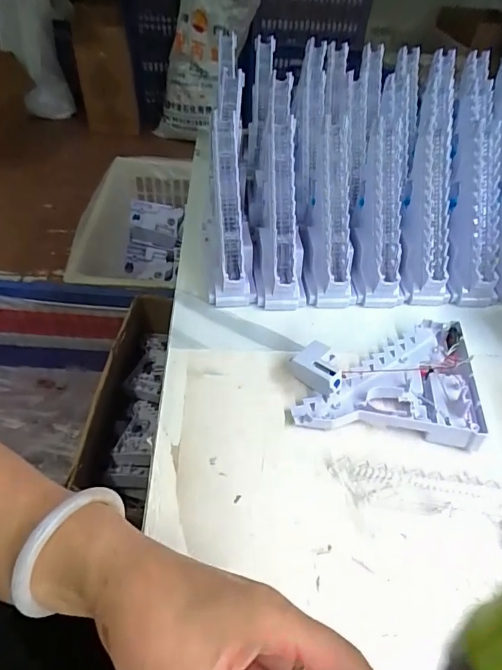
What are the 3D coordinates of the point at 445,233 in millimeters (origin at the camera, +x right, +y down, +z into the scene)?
(210, -110, 501)

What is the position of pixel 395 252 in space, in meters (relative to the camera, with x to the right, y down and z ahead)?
(0.155, -0.088, 0.499)

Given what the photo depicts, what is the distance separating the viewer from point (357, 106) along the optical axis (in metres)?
0.59

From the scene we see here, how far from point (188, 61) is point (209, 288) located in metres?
1.67

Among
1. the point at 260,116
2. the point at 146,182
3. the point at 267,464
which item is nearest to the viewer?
the point at 267,464

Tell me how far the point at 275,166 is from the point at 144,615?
41.7 centimetres

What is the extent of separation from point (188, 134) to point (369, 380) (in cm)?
198.6

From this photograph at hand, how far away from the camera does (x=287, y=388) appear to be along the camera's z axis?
0.43 m

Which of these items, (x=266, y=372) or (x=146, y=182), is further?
(x=146, y=182)

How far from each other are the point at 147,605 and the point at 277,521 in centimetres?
15.7

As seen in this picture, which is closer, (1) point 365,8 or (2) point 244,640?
(2) point 244,640

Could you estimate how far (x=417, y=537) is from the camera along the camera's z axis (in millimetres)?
344

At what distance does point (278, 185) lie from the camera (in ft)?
1.61

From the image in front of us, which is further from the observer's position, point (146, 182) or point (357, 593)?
point (146, 182)

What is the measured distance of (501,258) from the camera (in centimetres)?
51.0

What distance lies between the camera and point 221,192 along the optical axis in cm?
49.0

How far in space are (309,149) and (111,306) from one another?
1.905 feet

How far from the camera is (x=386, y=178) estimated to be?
19.56 inches

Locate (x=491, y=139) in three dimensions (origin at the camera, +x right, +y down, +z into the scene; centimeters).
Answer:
(25.7, -20.9, 49.6)

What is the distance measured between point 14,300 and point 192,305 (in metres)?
0.65

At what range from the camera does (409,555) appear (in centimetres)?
33.6

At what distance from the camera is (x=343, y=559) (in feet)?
1.08

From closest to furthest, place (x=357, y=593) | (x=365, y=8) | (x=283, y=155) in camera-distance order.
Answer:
(x=357, y=593), (x=283, y=155), (x=365, y=8)
